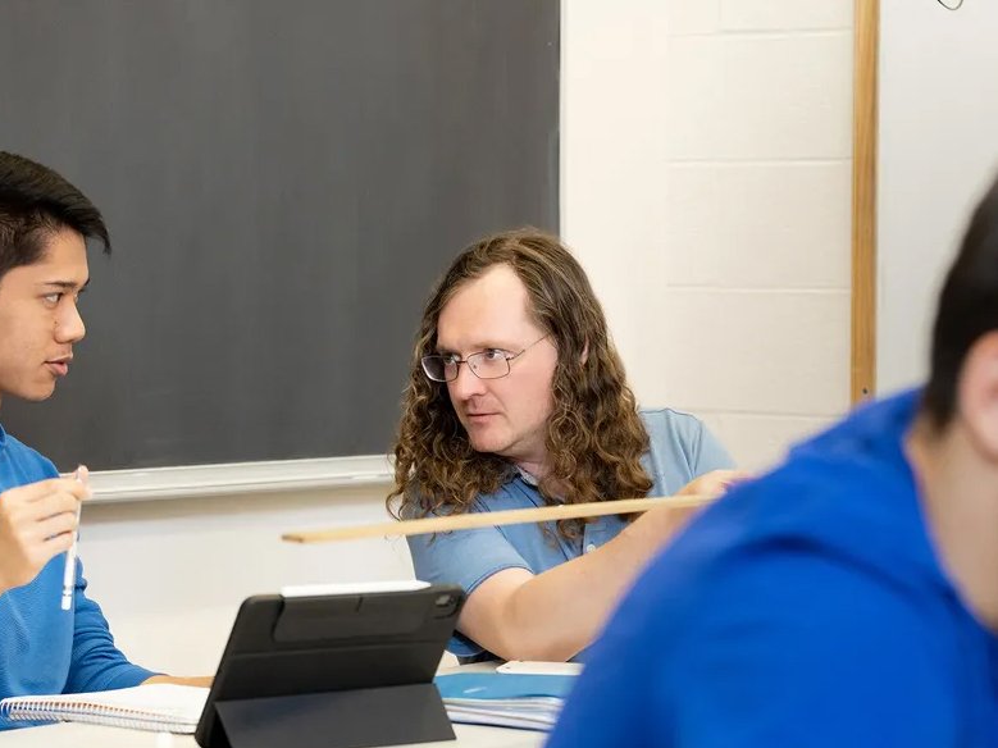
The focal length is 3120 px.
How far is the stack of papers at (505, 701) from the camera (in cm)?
303.8
